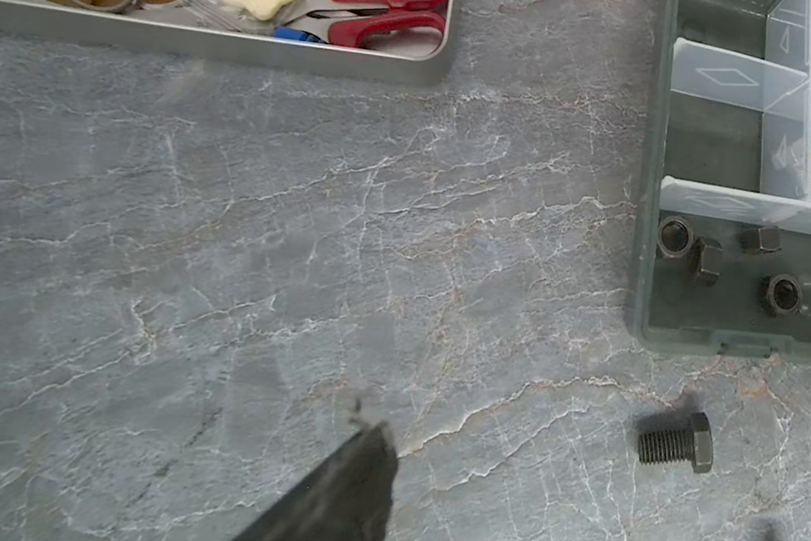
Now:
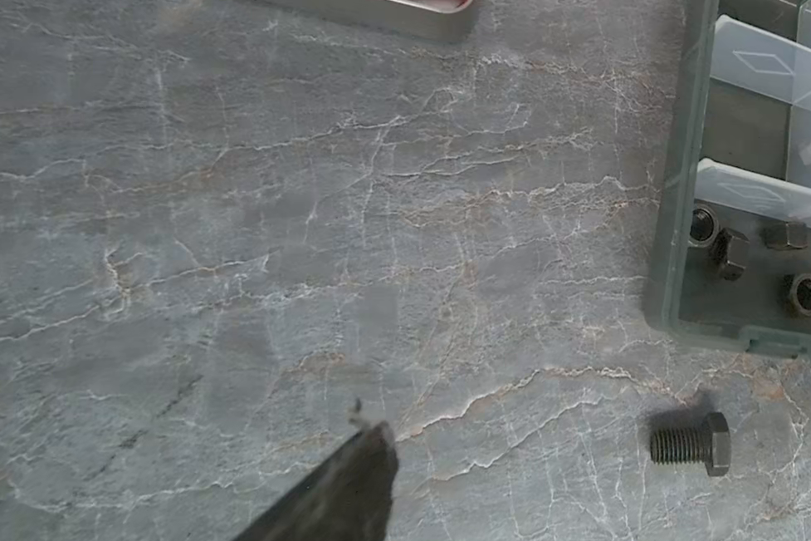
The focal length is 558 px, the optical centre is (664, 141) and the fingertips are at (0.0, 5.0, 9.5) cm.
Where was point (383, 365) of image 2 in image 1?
[384, 388]
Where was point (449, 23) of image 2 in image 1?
[425, 68]
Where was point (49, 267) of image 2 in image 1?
[84, 320]
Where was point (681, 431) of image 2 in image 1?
[666, 432]
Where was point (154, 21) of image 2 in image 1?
[162, 91]
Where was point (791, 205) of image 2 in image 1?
[761, 211]
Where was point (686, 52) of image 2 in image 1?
[654, 73]
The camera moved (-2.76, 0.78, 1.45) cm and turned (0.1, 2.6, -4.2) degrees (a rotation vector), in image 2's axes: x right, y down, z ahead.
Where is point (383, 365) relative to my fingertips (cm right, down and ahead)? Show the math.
Same point in image 1: (384, 388)
Lens distortion: small
With the camera's turn undone = (384, 388) rotated by (-0.1, -2.6, 4.2) degrees = (333, 373)
Disparity in x = 333 - 383 = -50 px
Pixels from centre = 333 - 664 = -331 px
Depth = (focal length · move right - pixels from centre · move ahead) / disparity = (558 · (-2.76) - (-331) · 1.45) / (-50) = (-1540.08 - (-479.95)) / (-50) = -1060.13 / (-50) = 21.2 cm
Right of the camera ≈ -10.7 cm
Down from the camera ≈ 8.0 cm
Offset = (right, down, depth) - fingertips = (-10.7, 8.0, 21.2) - (0.0, 5.0, 9.5) = (-10.7, 3.0, 11.7) cm
Between the fingers? no
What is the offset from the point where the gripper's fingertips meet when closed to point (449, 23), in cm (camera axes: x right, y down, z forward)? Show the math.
Same point in image 1: (425, 68)
Lens distortion: small
With the camera's turn undone = (425, 68) rotated by (-0.1, -2.6, 4.2) degrees = (401, 49)
Disparity in x = 401 - 449 = -48 px
Pixels from centre = 401 - 664 = -263 px
Depth = (focal length · move right - pixels from centre · move ahead) / disparity = (558 · (-2.76) - (-263) · 1.45) / (-48) = (-1540.08 - (-381.35)) / (-48) = -1158.73 / (-48) = 24.1 cm
Right of the camera ≈ -9.4 cm
Down from the camera ≈ -4.8 cm
Offset = (right, down, depth) - fingertips = (-9.4, -4.8, 24.1) - (0.0, 5.0, 9.5) = (-9.4, -9.8, 14.6) cm
Between the fingers? no
